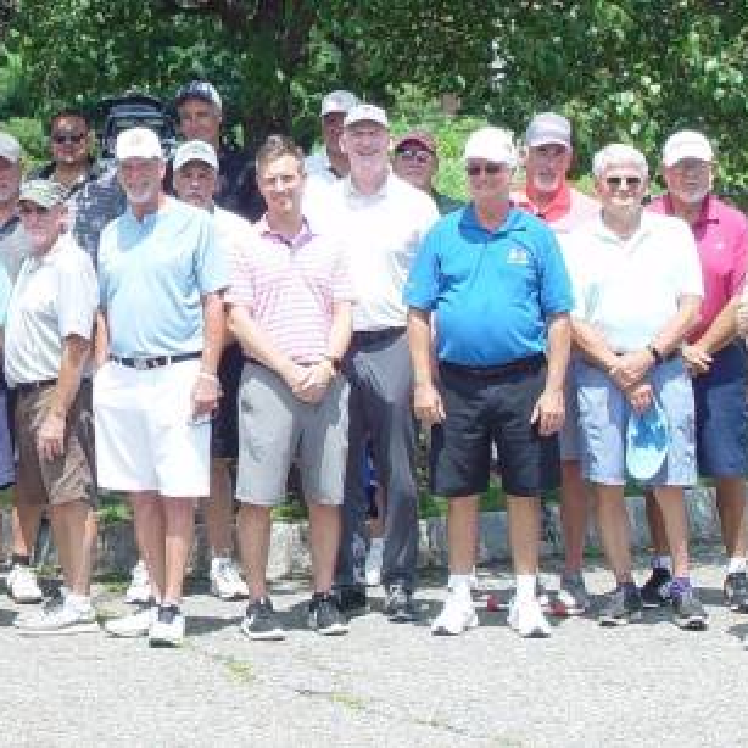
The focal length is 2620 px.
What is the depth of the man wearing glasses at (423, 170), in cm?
1068.8
